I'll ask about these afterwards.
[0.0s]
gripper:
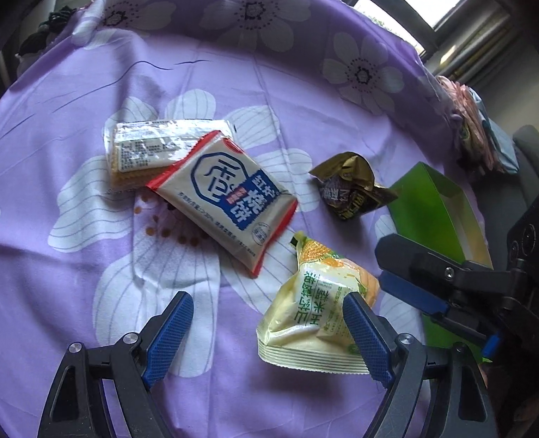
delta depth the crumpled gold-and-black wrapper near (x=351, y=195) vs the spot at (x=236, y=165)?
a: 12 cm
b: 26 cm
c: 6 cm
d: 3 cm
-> d
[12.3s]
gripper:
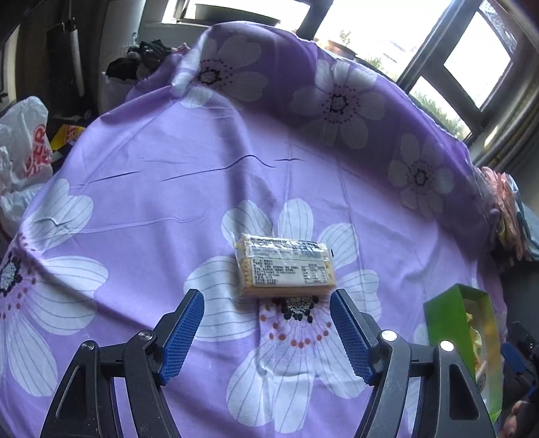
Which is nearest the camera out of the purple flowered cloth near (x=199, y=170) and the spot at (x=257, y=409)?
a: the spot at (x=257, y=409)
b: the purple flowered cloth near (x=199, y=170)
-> a
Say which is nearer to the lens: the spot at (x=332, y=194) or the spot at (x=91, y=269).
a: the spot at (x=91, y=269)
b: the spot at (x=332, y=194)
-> a
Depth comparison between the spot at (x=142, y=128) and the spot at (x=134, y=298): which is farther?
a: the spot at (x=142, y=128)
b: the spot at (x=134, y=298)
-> a
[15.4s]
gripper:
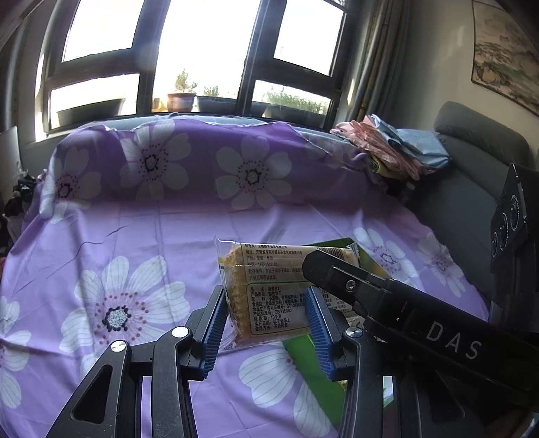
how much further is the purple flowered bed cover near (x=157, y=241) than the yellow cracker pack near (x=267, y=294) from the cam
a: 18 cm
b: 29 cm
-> b
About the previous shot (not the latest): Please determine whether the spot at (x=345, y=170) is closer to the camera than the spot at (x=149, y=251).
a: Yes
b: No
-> b
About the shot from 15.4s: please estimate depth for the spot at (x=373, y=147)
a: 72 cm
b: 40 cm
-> a
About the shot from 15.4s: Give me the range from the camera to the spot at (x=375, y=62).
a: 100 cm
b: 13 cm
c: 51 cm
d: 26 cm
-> a
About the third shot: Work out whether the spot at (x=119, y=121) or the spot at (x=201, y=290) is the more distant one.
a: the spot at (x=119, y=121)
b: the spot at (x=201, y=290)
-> a
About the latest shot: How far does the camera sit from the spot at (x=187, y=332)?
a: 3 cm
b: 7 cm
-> b
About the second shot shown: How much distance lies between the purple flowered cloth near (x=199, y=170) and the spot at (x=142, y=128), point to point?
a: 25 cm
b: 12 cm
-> b
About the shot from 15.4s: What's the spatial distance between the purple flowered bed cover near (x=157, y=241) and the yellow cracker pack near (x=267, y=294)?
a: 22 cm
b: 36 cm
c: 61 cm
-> b
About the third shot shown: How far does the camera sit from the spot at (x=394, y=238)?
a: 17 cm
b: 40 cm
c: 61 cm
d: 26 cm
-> c
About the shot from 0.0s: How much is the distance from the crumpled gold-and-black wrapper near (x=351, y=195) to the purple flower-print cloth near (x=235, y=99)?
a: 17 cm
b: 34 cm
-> a
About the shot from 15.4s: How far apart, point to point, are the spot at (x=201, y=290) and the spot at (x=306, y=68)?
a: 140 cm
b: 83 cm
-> a
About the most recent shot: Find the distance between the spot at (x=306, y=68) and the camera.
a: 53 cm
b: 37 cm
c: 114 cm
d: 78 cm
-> c
